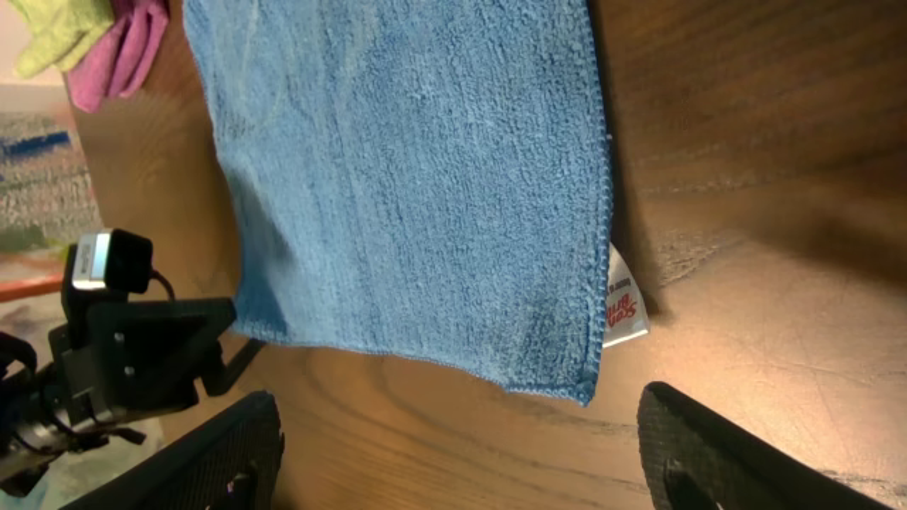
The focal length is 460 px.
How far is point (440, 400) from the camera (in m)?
0.23
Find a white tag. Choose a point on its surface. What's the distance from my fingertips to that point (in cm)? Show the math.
Where the fingertips would meet: pixel (448, 422), depth ~ 9.5 cm
White tag: pixel (628, 318), depth ~ 14.5 cm
Ahead = object depth - fingertip depth = 14.5 - 9.5 = 5.0 cm
Right of the fingertips ~ 5.7 cm
Down from the fingertips ~ -1.4 cm
Distance = sqrt(ahead**2 + right**2 + down**2) = sqrt(5.0**2 + 5.7**2 + (-1.4)**2) = 7.7 cm
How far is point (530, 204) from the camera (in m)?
0.16
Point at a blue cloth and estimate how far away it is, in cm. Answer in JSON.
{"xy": [407, 112], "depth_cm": 19.7}
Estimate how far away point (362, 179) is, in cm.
22.8
